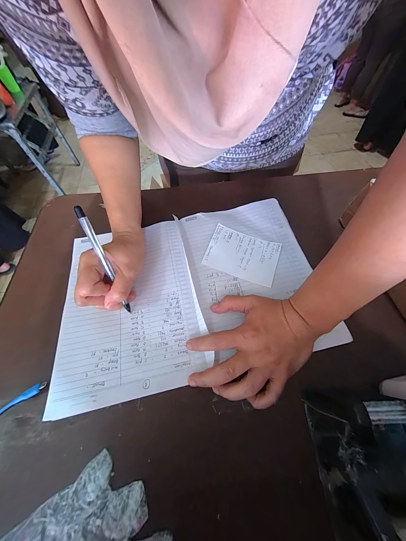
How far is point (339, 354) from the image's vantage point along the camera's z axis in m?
0.23

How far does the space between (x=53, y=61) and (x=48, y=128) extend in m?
1.81

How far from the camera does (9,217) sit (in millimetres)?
1253

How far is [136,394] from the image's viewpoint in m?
0.21

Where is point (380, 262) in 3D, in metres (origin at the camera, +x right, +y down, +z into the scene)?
(0.139, -0.006, 0.151)

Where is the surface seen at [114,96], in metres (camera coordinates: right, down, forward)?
(-0.073, -0.145, 0.159)

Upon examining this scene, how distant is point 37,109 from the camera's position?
134.5cm

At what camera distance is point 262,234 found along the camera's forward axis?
1.029ft

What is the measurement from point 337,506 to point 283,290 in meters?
0.20

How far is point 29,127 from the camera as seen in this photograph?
120.2 cm

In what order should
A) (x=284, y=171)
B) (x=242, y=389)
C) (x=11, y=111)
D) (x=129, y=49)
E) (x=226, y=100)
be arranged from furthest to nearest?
1. (x=11, y=111)
2. (x=284, y=171)
3. (x=242, y=389)
4. (x=226, y=100)
5. (x=129, y=49)

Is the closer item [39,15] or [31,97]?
[39,15]

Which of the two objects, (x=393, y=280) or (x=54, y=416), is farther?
(x=54, y=416)

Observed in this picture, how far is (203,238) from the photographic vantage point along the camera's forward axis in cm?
30.5

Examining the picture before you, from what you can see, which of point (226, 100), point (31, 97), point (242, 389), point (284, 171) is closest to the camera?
point (226, 100)

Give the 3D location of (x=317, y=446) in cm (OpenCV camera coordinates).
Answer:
(11.0, 16.9, 18.4)

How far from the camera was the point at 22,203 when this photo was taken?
146.3cm

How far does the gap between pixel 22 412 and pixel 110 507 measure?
13.5 centimetres

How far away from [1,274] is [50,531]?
150.9 centimetres

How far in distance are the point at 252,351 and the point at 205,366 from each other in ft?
0.20

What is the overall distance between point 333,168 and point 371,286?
2.25 m

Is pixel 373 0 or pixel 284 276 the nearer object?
pixel 373 0

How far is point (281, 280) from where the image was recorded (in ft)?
0.90
